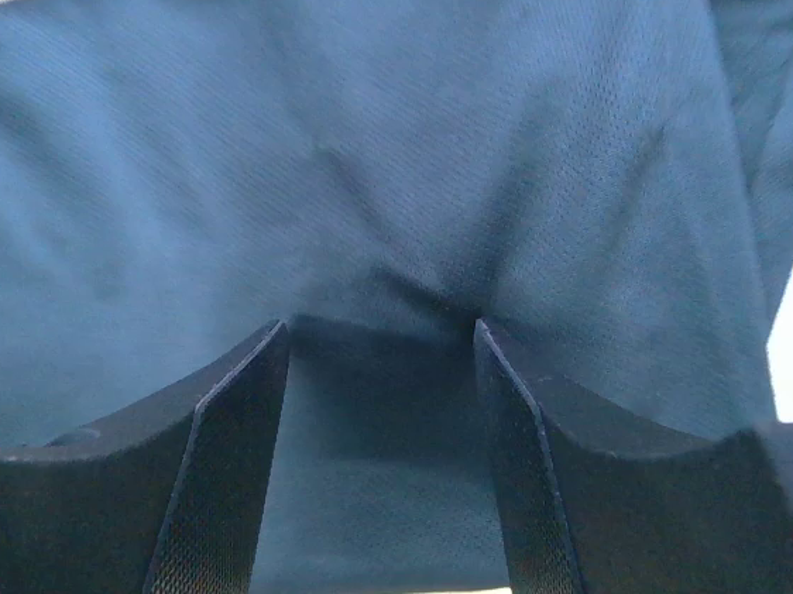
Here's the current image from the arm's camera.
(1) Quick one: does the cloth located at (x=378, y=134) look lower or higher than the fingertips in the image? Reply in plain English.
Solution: In the image, the cloth located at (x=378, y=134) appears higher than the fingertips.
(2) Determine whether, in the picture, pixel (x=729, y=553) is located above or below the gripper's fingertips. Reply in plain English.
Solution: Pixel (x=729, y=553) appears below the gripper's fingertips in the picture.
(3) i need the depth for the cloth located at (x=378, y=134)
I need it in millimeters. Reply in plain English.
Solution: About 161 millimetres from the camera.
